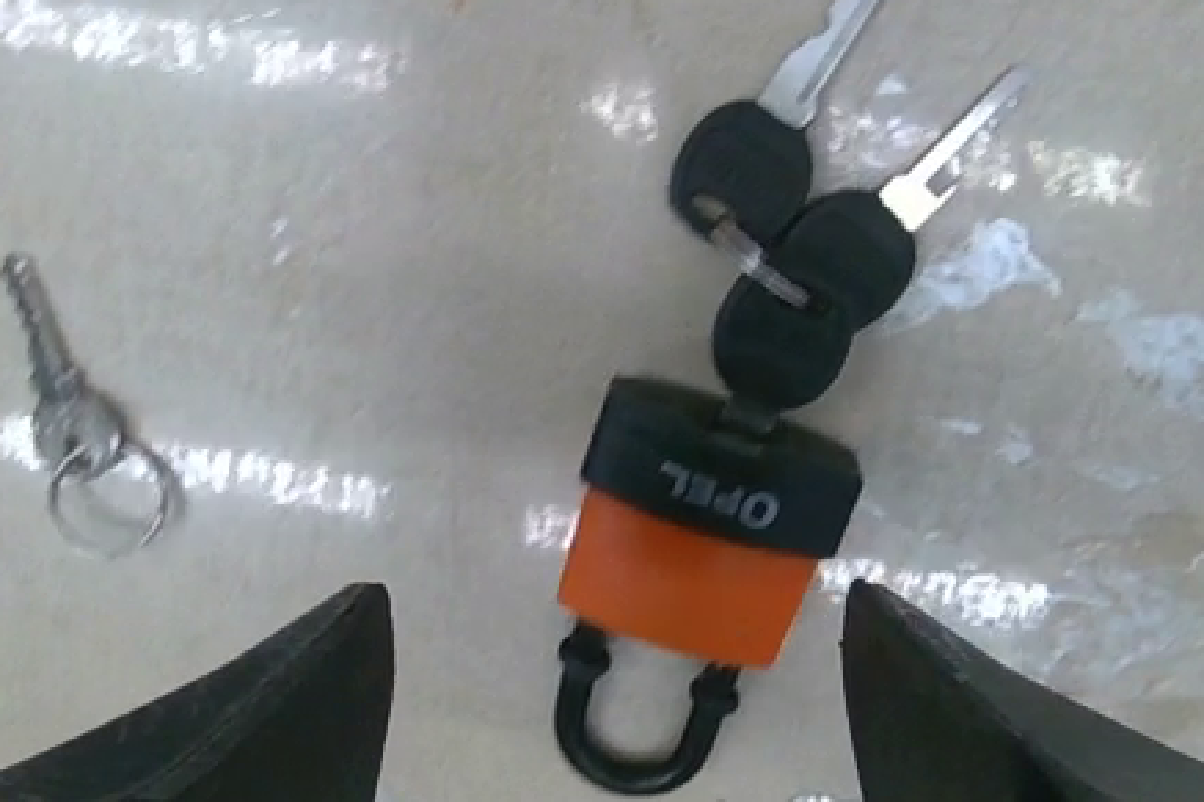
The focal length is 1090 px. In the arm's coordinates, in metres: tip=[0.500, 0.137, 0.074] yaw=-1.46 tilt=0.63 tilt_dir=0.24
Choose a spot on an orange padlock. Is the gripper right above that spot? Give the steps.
Orange padlock: pixel (684, 563)
Going straight down, the gripper lands at: (636, 529)
Gap right in the picture ≈ 0.008 m
Gap up in the picture ≈ -0.006 m
Picture right, in the arm's axes = (cos(yaw), sin(yaw)) = (cos(-1.46), sin(-1.46)) = (0.111, -0.994)
Picture up, in the arm's axes = (-sin(yaw), cos(yaw)) = (0.994, 0.111)
Move = gap right * picture right + gap up * picture up = 0.008 * (0.111, -0.994) + (-0.006) * (0.994, 0.111) = (-0.005, -0.009) m
New position = tip + move = (0.500, 0.137) + (-0.005, -0.009) = (0.495, 0.128) m
Length of the move = sqrt((-0.005)^2 + (-0.009)^2) = 0.010 m
Lined up (within 0.02 m)? 0.010 < 0.02, so yes
